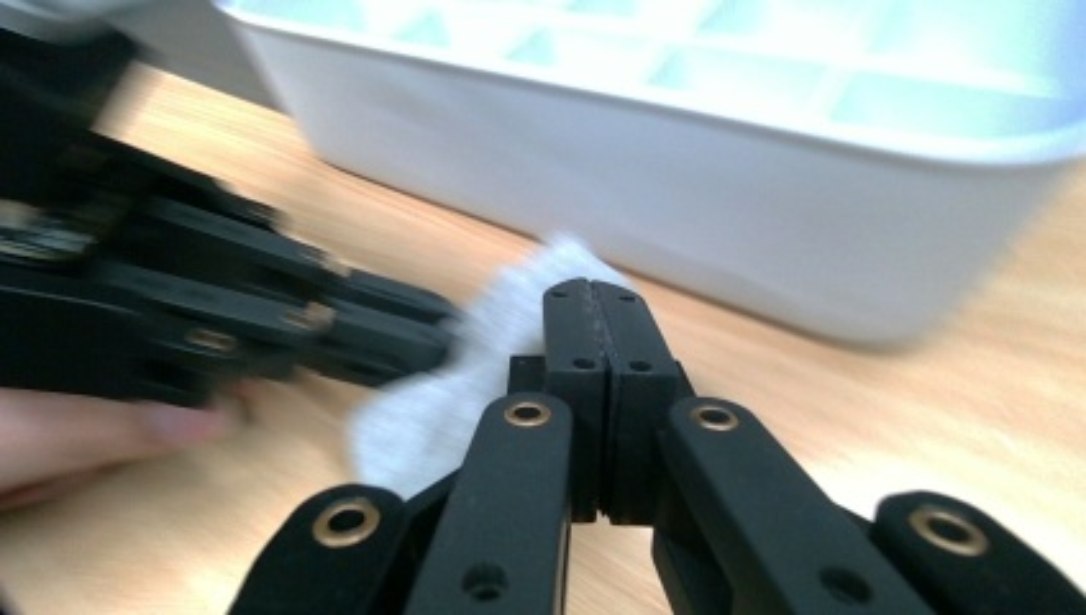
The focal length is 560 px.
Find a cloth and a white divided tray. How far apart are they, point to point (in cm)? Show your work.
Cloth: pixel (408, 429), depth ≈ 15.1 cm
White divided tray: pixel (800, 152), depth ≈ 13.2 cm
Gap in the image plane ≈ 12.0 cm
Depth gap = 15.1 - 13.2 = 1.9 cm
Straight-line distance = √(gap in the image plane² + depth gap²) = √(12.0² + 1.9²) = 12.1 cm
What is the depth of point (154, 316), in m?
0.13
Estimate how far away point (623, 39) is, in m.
0.22
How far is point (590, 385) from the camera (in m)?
0.08
